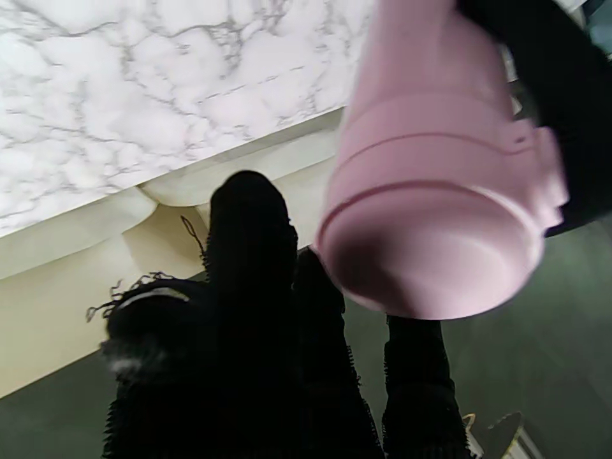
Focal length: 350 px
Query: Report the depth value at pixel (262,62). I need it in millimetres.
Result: Pixel (262,62) sits about 342 mm away.
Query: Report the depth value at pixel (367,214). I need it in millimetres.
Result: Pixel (367,214) sits about 92 mm away.
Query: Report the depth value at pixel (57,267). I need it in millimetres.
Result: Pixel (57,267) sits about 529 mm away.
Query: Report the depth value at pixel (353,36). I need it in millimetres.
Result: Pixel (353,36) sits about 374 mm away.
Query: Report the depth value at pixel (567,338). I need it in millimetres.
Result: Pixel (567,338) sits about 789 mm away.
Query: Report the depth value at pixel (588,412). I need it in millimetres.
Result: Pixel (588,412) sits about 731 mm away.
